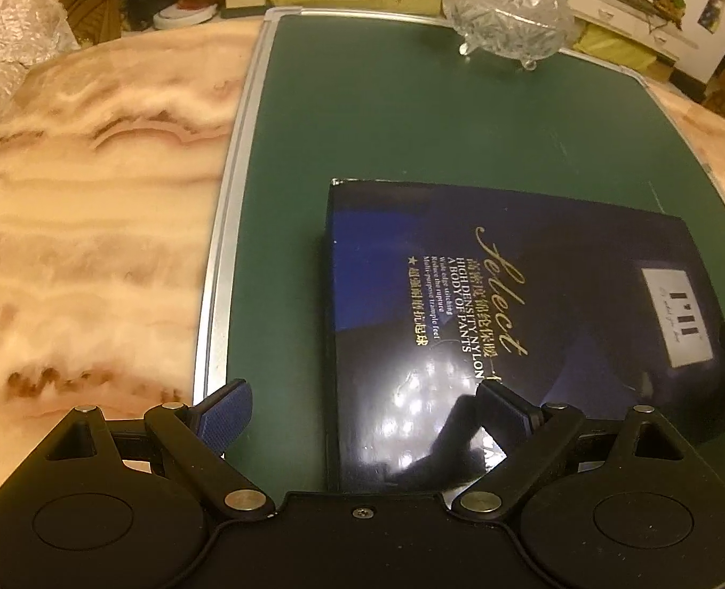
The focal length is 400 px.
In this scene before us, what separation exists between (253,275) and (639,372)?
0.219 m

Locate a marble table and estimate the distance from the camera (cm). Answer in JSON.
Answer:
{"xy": [60, 211], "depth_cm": 24.4}

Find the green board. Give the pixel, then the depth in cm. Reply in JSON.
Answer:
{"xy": [380, 121], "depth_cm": 29.8}

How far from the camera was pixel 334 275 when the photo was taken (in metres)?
0.173

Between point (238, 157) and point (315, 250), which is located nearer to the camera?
point (315, 250)

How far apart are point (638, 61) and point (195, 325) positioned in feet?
7.764

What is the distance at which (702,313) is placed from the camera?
0.190m

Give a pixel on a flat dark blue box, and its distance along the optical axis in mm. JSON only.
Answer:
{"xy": [513, 318], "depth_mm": 172}

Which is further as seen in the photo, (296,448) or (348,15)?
(348,15)

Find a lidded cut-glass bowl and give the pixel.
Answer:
[507,14]

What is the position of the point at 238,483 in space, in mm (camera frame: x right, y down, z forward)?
(-22, 35, 65)

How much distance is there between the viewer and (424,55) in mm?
363

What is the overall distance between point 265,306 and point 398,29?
1.213 ft

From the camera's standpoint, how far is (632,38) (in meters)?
1.328

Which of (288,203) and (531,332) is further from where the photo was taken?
(288,203)

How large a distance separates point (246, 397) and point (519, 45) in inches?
16.23

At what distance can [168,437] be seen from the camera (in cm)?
7.9

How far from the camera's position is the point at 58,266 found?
223 mm

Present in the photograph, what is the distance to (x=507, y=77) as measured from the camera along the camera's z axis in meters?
0.365

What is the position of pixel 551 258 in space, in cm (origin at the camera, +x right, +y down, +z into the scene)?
(9.9, -1.9, 19.1)

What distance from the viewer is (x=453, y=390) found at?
15.5 cm
